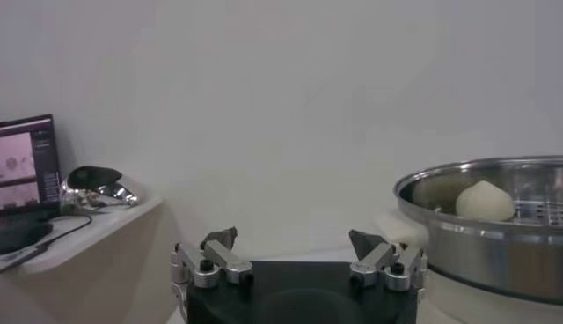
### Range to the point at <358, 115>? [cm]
69.3

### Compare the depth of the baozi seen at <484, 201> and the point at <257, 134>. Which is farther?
point at <257, 134>

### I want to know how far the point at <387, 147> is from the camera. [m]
0.697

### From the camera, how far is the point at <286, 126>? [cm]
71.2

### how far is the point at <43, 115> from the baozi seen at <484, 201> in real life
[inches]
38.6

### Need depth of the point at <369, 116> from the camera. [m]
0.690

